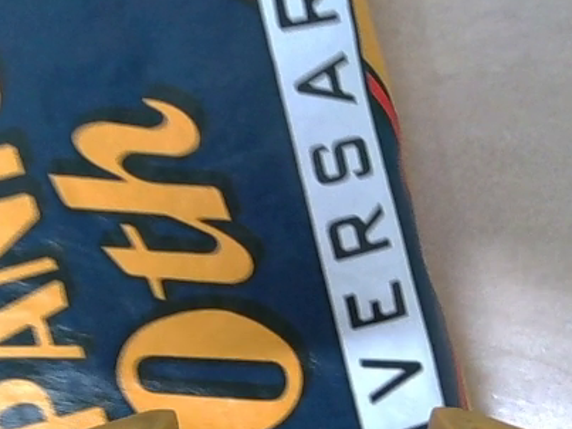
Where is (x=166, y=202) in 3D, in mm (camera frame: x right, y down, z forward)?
(-24, -2, 113)

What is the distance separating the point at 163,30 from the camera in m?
0.114

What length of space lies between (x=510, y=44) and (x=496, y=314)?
0.190 feet

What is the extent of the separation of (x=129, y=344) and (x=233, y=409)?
0.081 ft

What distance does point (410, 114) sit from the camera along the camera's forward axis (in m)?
0.124

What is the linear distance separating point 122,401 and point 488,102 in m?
0.097

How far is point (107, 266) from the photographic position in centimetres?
11.2

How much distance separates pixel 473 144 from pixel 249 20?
5.4 cm

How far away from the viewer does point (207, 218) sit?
4.44 inches

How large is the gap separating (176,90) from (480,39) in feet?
0.208

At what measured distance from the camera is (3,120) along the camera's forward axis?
0.370 ft

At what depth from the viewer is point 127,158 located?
0.372 ft

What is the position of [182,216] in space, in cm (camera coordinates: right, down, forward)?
(-2.1, 0.1, 11.3)

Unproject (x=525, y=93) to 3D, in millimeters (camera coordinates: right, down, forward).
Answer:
(49, -25, 114)

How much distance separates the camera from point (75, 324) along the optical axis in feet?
0.365

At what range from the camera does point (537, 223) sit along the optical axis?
0.384 feet

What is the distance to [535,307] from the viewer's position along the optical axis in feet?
0.394
